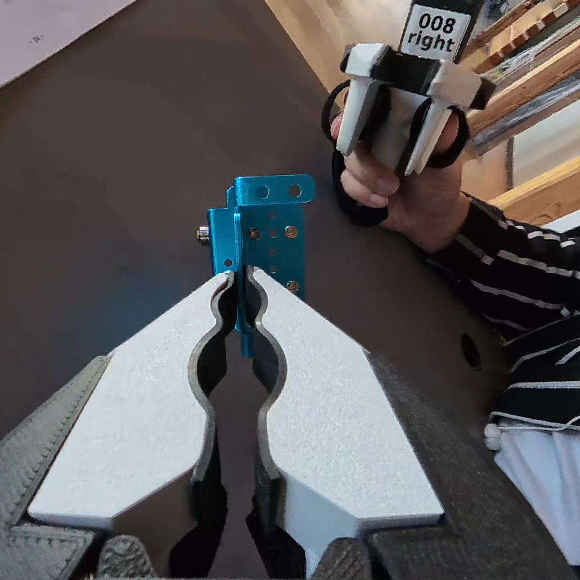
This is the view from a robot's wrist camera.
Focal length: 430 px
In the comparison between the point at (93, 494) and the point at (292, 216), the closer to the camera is the point at (93, 494).
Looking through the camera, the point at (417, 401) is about 3 in away.
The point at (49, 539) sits 2 in from the camera.
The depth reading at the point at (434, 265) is 17 in.
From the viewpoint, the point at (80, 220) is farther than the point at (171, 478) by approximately 4 in.
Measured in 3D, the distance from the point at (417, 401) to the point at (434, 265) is 14 in.
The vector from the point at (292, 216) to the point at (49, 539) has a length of 5 in.
